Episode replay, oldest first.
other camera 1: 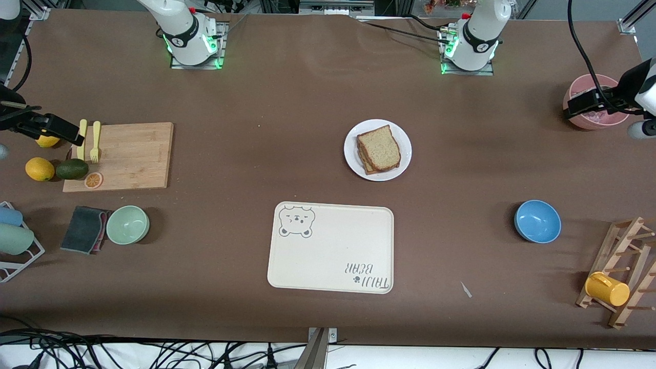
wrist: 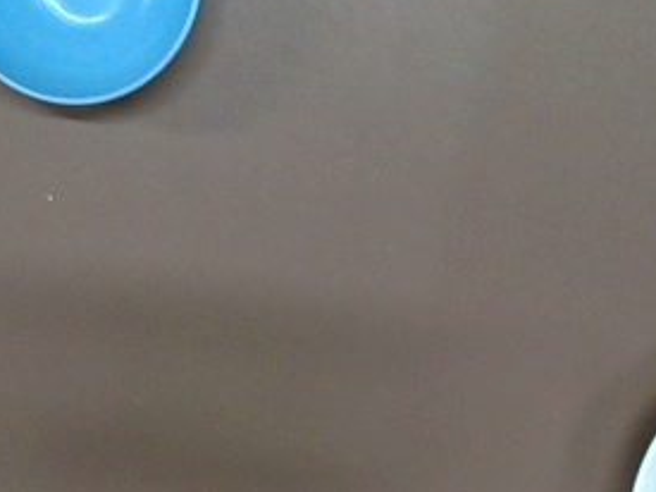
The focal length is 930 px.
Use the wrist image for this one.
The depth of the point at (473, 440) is 60cm.
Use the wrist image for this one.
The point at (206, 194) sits 56cm from the camera.
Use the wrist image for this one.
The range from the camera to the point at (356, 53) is 55cm.
